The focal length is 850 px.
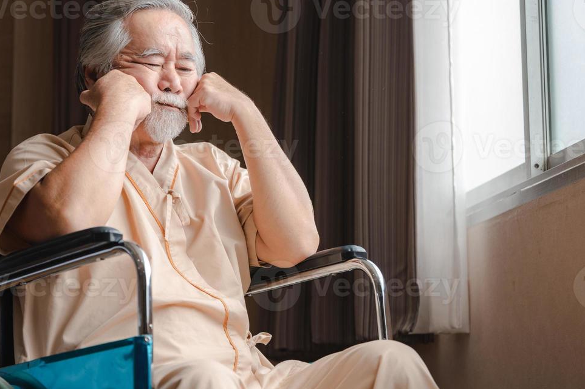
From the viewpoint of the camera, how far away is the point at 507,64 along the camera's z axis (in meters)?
2.19

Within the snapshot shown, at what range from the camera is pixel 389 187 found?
2.35 metres

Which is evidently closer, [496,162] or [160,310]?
[160,310]

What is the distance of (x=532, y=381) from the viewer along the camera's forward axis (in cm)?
186

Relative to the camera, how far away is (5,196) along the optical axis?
4.60 ft

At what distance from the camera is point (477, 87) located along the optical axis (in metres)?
2.34

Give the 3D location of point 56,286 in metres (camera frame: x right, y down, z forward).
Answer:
(-0.40, 0.16, 1.44)

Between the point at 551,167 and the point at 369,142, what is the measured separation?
24.5 inches

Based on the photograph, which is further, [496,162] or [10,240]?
[496,162]

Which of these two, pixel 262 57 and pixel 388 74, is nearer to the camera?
pixel 388 74

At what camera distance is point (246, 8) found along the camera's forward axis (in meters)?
3.54

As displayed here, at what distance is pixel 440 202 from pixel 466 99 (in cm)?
33

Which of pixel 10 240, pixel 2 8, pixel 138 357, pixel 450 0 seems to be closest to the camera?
pixel 138 357

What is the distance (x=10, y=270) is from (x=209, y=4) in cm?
242

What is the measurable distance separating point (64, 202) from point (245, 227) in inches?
17.9

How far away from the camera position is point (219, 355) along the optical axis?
4.82 feet

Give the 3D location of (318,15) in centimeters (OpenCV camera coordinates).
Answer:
(8, -58, 273)

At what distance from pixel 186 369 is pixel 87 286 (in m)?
0.35

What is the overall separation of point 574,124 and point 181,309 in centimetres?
101

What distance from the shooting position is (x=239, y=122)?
1.70m

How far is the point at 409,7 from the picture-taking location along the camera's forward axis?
2299 mm

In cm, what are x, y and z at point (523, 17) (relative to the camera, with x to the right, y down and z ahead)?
(58, -44, 209)

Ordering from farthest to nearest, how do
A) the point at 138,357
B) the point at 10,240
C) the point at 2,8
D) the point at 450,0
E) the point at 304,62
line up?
the point at 2,8
the point at 304,62
the point at 450,0
the point at 10,240
the point at 138,357
